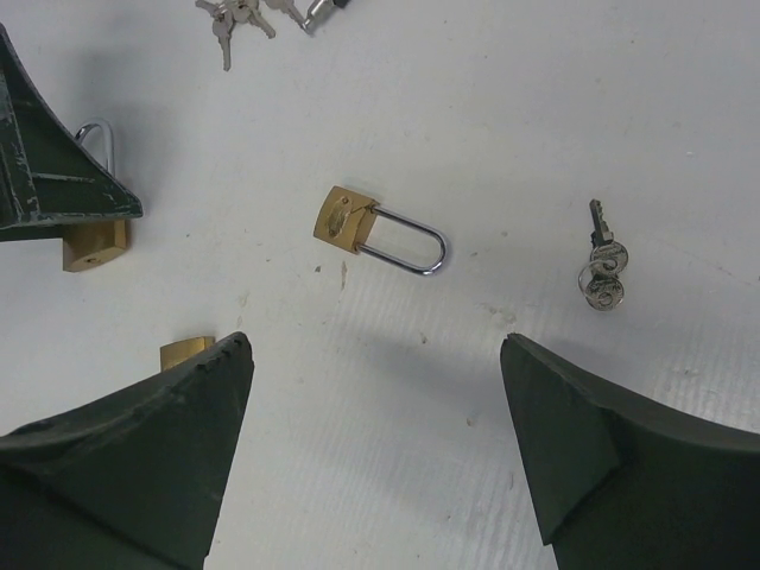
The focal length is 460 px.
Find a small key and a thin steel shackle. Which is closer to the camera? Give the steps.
Small key: pixel (606, 291), depth ≈ 19.1 cm
Thin steel shackle: pixel (425, 272), depth ≈ 22.6 cm
Depths: 19.1 < 22.6
Closer: small key
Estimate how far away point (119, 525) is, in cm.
7.4
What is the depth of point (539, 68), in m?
0.22
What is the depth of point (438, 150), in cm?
23.4
